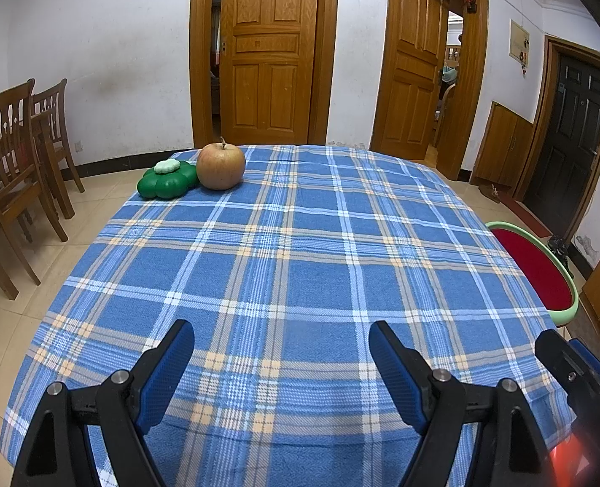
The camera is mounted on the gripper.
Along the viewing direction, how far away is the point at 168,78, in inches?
Approximately 53.8 inches.
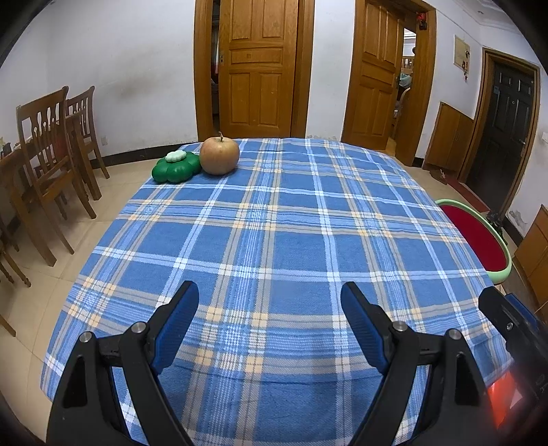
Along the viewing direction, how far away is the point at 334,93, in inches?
Approximately 59.9 inches.
